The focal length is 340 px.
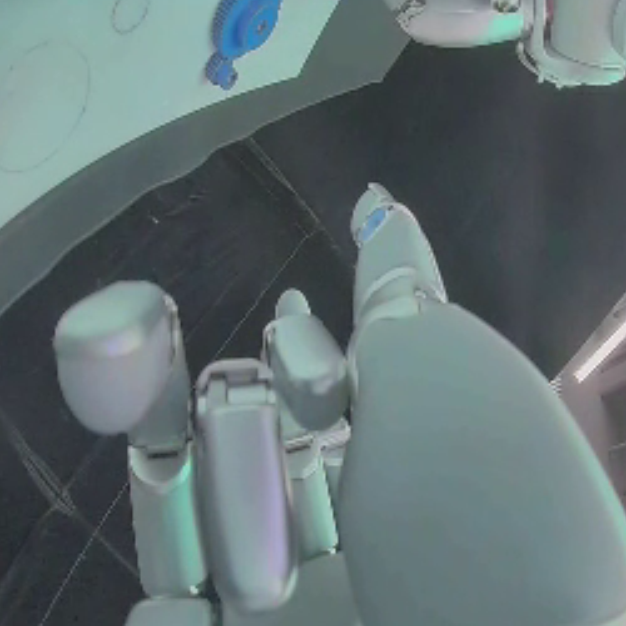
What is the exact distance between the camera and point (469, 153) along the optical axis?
97.0cm

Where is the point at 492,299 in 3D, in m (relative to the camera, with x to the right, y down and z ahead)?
(0.675, -0.050, 1.162)

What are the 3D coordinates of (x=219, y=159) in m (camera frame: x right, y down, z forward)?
(-0.274, -0.344, 0.925)

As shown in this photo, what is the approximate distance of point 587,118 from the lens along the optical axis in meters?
0.783

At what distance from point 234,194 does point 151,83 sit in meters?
0.763

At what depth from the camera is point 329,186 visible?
1.134m

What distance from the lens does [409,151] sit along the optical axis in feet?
3.369

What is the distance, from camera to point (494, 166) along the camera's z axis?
3.154ft

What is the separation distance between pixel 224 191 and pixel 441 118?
2.223ft

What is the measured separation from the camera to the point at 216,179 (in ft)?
3.025

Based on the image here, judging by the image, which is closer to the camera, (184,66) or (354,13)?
(184,66)

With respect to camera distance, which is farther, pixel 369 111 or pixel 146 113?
pixel 369 111

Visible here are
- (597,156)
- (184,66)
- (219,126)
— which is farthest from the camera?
(597,156)

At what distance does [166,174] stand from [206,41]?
12.4cm

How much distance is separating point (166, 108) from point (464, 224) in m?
1.051

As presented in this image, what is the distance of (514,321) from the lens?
1171mm

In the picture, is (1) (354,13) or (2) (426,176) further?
(2) (426,176)

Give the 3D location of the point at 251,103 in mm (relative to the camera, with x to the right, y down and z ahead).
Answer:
(-77, -191, 369)

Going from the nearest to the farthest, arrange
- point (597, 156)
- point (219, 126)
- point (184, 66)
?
point (184, 66) → point (219, 126) → point (597, 156)

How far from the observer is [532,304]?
1115 millimetres

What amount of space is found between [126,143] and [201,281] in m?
0.648

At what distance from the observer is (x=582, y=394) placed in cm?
215.4

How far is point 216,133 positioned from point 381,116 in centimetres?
79.5
